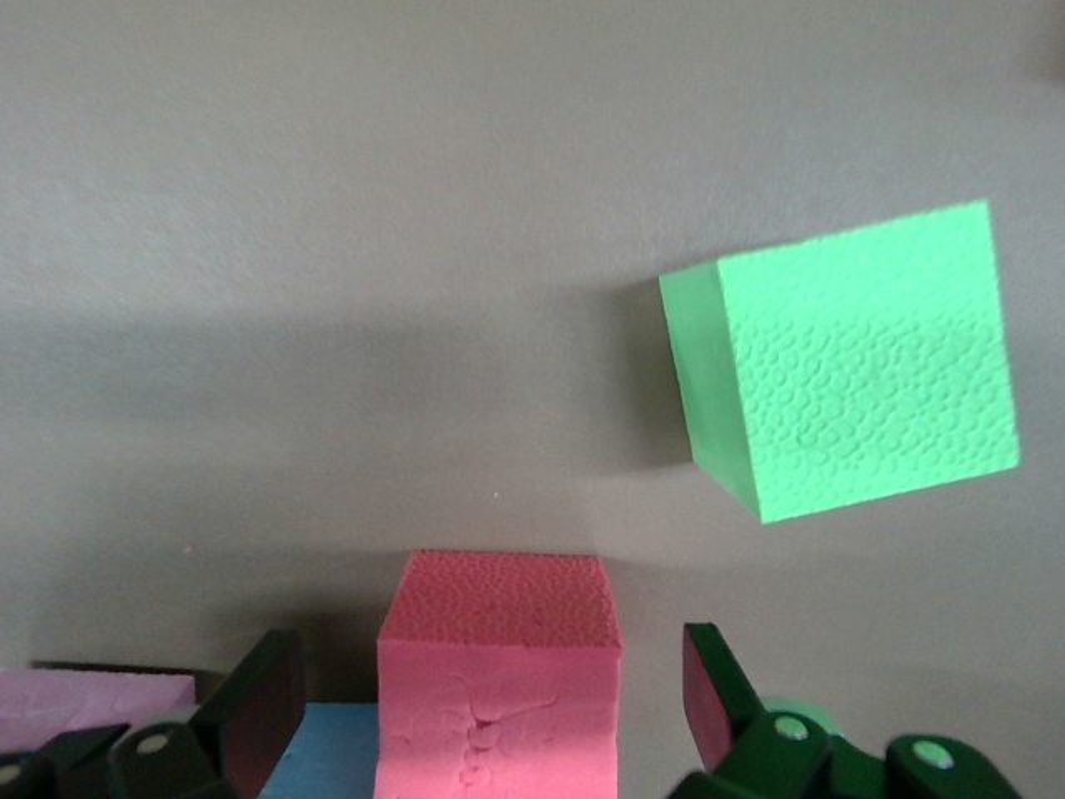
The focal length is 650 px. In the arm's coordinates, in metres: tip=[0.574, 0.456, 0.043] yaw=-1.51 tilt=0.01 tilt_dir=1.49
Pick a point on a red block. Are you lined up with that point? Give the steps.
Red block: pixel (495, 674)
Spot straight below the gripper: (493, 636)
Error right in the image ~ 0.001 m
Error up in the image ~ 0.000 m
Image right, in the arm's axes = (cos(yaw), sin(yaw)) = (cos(-1.51), sin(-1.51)) = (0.061, -0.998)
Image up, in the arm's axes = (-sin(yaw), cos(yaw)) = (0.998, 0.061)
Move = error right * image right + error up * image up = 0.001 * (0.061, -0.998) + 0.000 * (0.998, 0.061) = (0.000, -0.001) m
New position = tip + move = (0.574, 0.456) + (0.000, -0.001) = (0.574, 0.455) m
Length of the move = sqrt(0.000**2 + (-0.001)**2) = 0.001 m
Lined up (within 0.02 m)? 0.001 < 0.02, so yes
